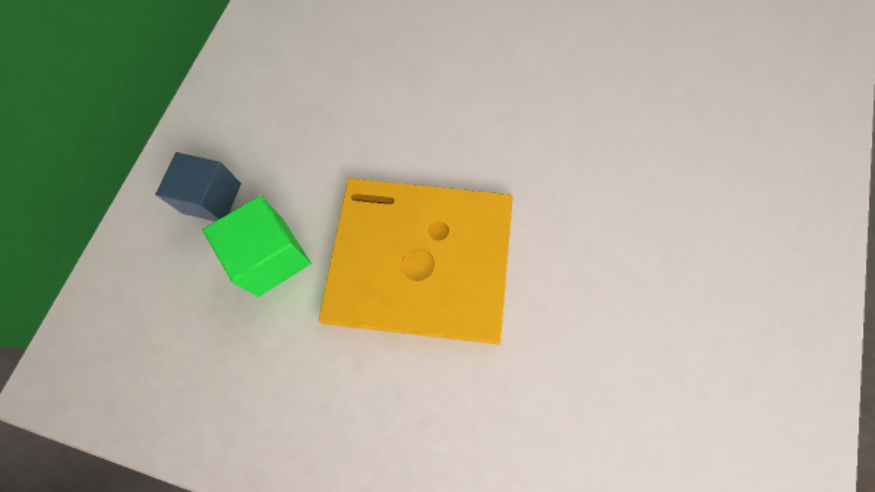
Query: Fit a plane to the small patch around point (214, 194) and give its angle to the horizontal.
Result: Approximately 89 deg.
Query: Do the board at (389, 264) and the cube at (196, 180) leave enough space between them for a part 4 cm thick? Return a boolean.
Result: True
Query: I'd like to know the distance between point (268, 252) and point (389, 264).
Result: Approximately 7 cm.
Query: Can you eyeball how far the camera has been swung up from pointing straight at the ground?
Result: Approximately 20 deg.
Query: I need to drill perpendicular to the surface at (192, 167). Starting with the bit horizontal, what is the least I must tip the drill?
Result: Approximately 90 deg.
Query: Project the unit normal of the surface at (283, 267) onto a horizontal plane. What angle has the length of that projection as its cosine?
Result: Approximately 0 deg.
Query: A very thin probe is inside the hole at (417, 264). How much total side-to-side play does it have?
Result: Approximately 2 cm.
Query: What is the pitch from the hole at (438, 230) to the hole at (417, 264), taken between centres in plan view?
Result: Approximately 3 cm.
